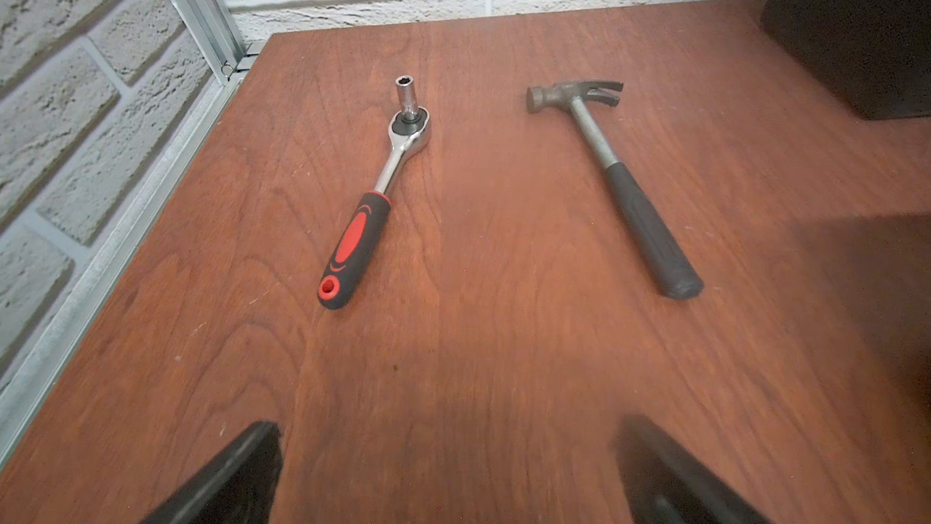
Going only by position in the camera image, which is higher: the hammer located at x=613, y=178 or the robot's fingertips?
the hammer located at x=613, y=178

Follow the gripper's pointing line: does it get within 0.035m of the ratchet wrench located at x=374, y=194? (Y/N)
N

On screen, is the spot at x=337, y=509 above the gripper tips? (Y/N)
N

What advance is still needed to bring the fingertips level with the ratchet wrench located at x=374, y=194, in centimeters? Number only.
13.7

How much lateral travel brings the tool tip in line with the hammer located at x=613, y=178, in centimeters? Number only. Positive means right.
9.6

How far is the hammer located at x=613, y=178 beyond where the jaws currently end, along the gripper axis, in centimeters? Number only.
14.1

